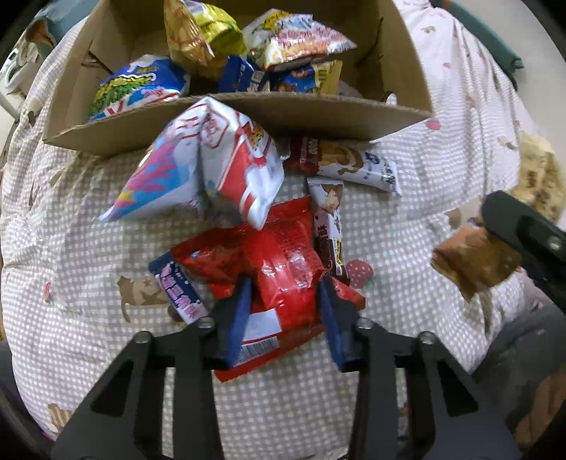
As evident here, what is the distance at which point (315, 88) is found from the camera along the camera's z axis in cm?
14.6

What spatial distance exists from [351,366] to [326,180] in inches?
5.15

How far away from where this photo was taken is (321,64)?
13.3 cm

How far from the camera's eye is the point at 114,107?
10.2cm

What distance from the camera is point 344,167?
15.5 cm

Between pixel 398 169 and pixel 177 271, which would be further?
pixel 398 169

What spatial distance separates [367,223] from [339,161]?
5.3cm

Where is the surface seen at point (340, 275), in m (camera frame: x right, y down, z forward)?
(0.039, 0.033, 0.143)

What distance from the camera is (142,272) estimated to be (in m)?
0.137

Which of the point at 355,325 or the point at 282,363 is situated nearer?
the point at 355,325

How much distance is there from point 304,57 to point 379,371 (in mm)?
187

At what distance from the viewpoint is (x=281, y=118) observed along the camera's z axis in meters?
0.127

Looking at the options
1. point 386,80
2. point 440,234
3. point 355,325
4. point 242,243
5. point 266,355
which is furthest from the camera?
point 440,234

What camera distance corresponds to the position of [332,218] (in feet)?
0.505

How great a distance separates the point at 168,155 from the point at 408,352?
0.390ft

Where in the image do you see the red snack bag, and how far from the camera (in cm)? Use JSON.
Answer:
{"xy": [279, 269], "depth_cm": 10.9}

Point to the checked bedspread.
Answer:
(71, 248)

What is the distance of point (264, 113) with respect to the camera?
0.116m

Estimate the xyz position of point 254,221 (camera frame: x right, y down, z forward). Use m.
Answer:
(-0.012, -0.002, 0.088)
